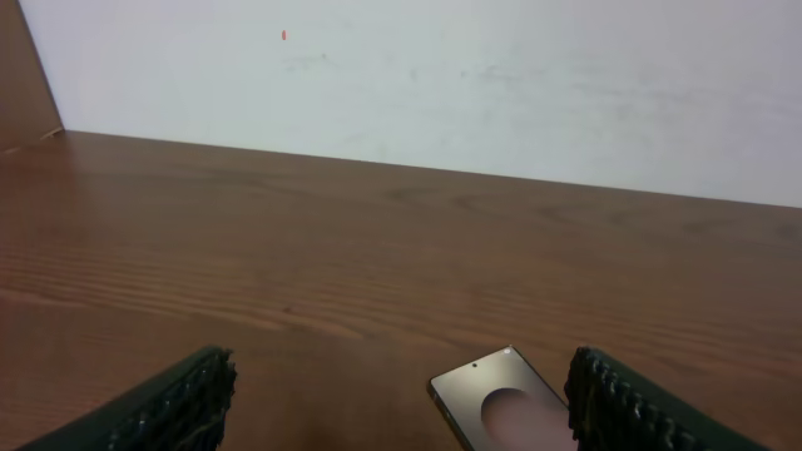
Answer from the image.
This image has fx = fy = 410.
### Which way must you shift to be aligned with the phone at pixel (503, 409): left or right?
right

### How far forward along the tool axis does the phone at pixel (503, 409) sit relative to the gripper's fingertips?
11.9 centimeters

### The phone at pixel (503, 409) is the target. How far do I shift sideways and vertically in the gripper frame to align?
6.7 centimeters to the right, 15.7 centimeters down

